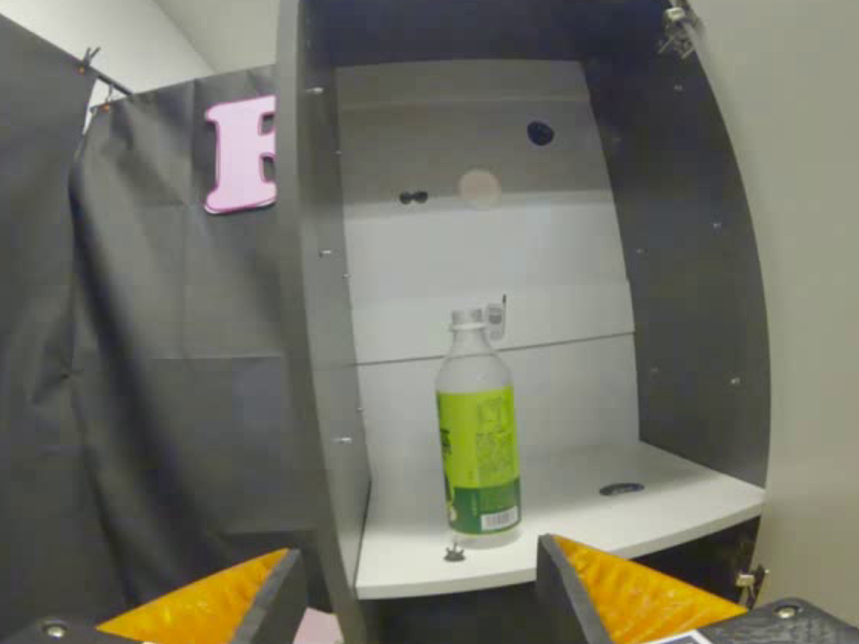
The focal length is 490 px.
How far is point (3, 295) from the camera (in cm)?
79.0
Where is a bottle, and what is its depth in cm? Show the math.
Position in the image: (474, 379)
Endpoints: (440, 431), (513, 424)
Apparent span = √((513 - 440)² + (431 - 424)²) = 73 px
Actual span ≈ 5.9 cm
Distance from the camera = focal length × actual span / apparent span = 490 × 5.9 / 73 = 39.6 cm
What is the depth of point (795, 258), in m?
0.29
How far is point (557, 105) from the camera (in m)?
0.67
